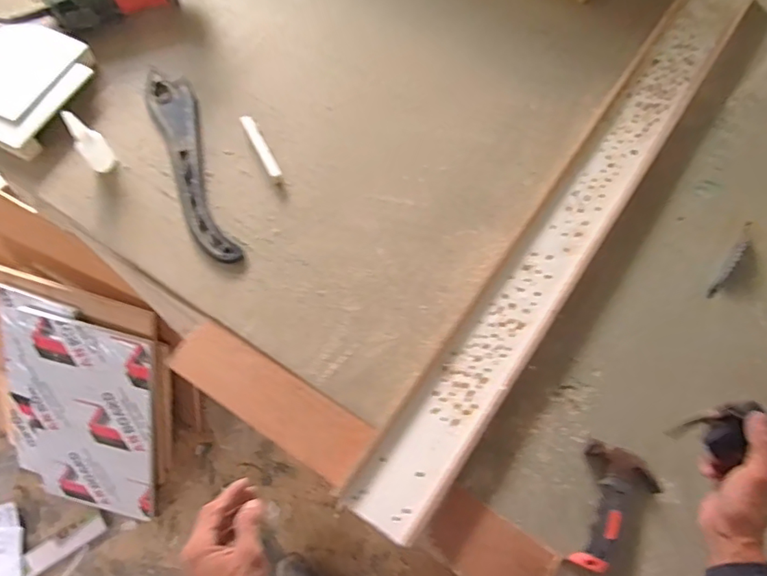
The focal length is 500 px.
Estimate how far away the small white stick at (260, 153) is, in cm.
78.9
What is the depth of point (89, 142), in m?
0.728
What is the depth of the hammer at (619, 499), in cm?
63.5
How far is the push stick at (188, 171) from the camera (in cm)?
78.7
